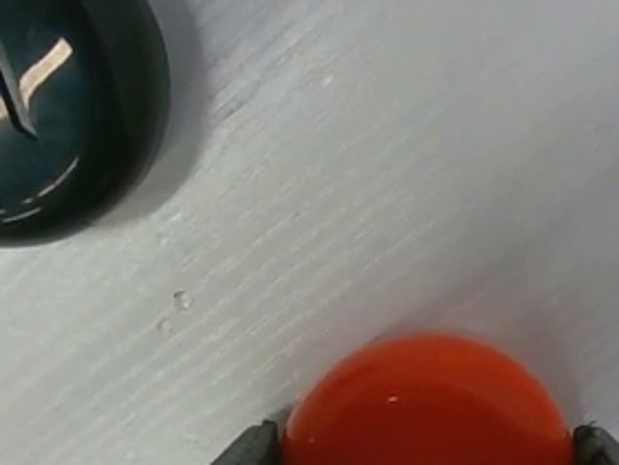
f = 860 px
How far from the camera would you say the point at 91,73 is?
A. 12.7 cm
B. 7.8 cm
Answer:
A. 12.7 cm
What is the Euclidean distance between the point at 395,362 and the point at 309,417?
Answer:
1.6 cm
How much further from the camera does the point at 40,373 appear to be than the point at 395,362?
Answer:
2.1 cm
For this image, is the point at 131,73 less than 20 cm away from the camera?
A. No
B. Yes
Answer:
B. Yes
